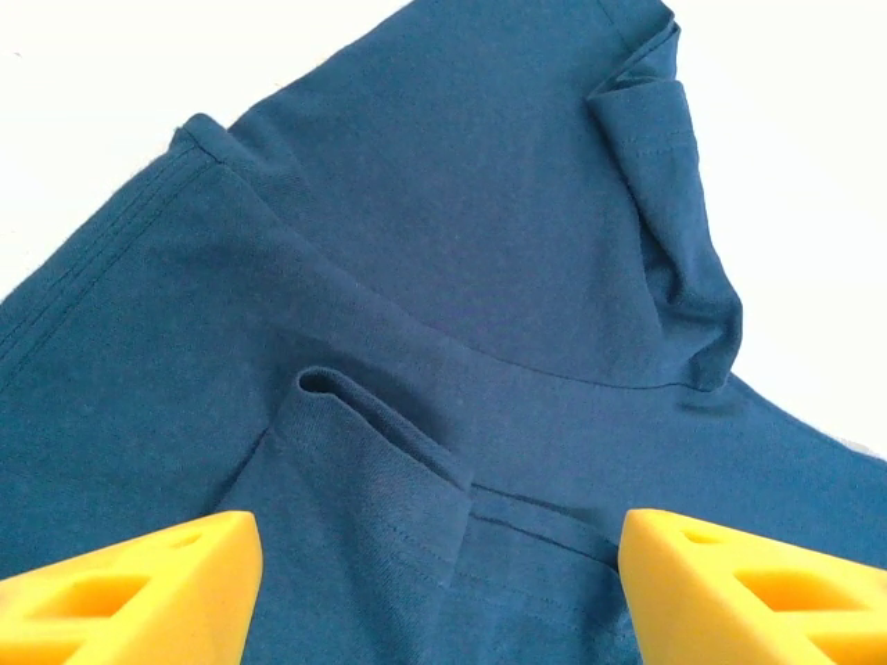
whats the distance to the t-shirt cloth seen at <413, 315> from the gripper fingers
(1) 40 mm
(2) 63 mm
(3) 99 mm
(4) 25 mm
3
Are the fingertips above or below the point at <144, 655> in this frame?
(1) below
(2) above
2
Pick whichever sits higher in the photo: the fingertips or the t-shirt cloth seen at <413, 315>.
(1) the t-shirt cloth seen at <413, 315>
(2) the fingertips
1
